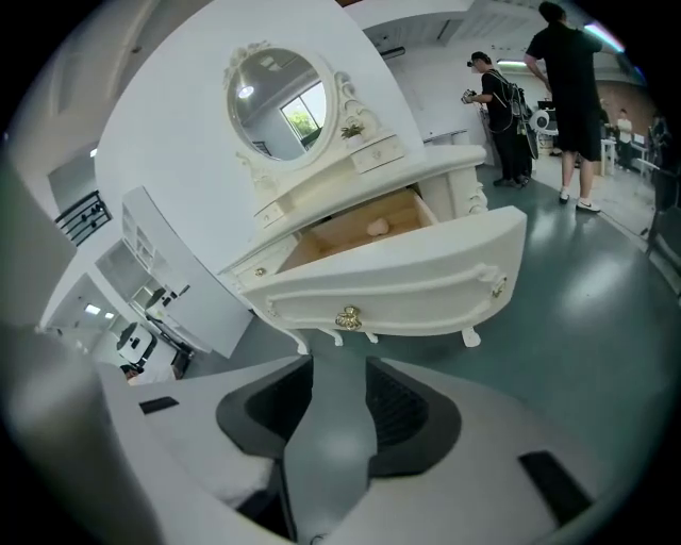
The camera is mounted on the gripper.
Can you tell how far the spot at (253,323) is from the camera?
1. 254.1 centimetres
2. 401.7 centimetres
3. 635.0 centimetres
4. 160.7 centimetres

4

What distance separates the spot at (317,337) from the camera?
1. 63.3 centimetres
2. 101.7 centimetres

2

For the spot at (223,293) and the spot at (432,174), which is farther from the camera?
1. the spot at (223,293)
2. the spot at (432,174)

1

